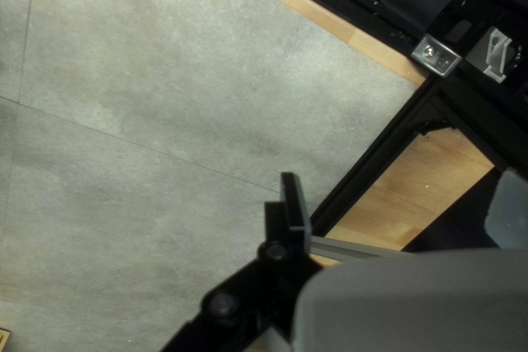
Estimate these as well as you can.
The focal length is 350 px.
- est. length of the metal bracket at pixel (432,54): 4 centimeters
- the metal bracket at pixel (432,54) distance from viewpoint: 29 centimeters
